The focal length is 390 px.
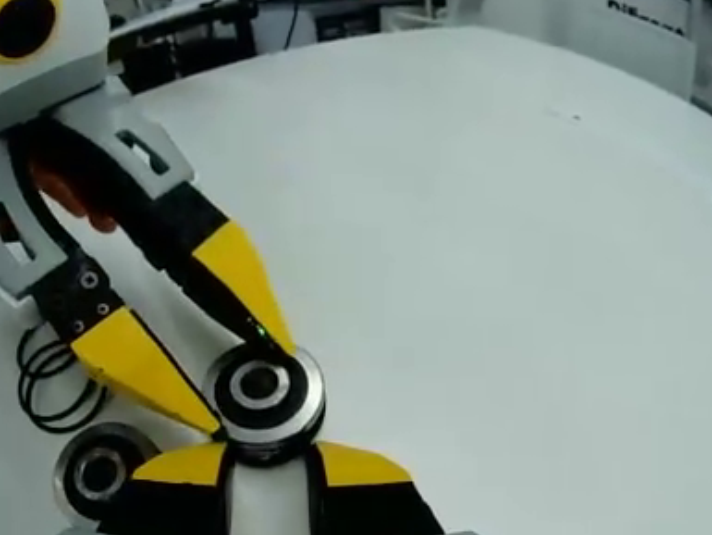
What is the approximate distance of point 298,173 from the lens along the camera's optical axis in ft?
0.863

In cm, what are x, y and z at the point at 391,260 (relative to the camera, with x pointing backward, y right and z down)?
(-19.8, 1.8, -0.4)

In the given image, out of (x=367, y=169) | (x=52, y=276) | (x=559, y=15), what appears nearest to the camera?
(x=52, y=276)

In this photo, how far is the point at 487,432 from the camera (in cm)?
13.0

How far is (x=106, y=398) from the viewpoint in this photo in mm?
130

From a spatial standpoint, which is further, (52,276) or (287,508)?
(287,508)

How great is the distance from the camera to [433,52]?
578 mm

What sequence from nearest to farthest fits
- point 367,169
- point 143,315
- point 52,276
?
point 52,276 < point 143,315 < point 367,169

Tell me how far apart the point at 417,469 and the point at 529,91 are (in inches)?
18.77

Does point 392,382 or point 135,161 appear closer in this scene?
point 135,161

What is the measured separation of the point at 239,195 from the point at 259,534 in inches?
7.91

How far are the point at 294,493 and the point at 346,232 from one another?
0.139 meters

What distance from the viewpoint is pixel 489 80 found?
45.9cm

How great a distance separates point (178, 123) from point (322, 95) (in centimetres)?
15.7

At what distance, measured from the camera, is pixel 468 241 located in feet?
0.690

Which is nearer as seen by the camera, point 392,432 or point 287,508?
point 287,508

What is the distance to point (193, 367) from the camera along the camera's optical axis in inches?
5.77

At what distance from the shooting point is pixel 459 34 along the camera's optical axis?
764 mm

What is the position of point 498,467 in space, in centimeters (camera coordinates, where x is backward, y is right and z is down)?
(-12.0, 5.4, 7.0)

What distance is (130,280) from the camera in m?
0.182

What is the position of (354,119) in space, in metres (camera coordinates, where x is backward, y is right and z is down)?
(-0.337, 0.002, -0.133)

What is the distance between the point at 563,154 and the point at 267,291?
0.968 feet

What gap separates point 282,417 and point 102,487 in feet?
0.204
